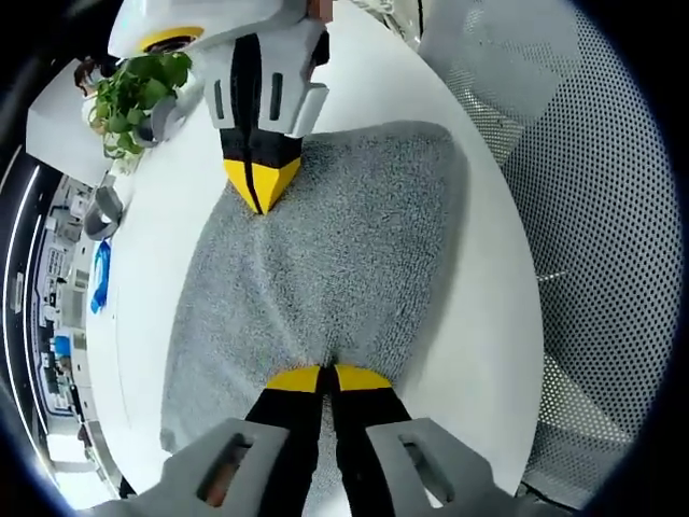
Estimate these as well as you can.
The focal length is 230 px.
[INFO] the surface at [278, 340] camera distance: 126 mm
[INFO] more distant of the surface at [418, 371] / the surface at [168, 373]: The surface at [168, 373]
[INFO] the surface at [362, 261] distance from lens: 122 mm
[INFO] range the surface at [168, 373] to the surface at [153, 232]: 203 mm
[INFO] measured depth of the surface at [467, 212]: 118 mm
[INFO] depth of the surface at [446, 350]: 106 mm
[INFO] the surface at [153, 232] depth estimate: 252 mm
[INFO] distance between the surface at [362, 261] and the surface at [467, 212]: 71 mm
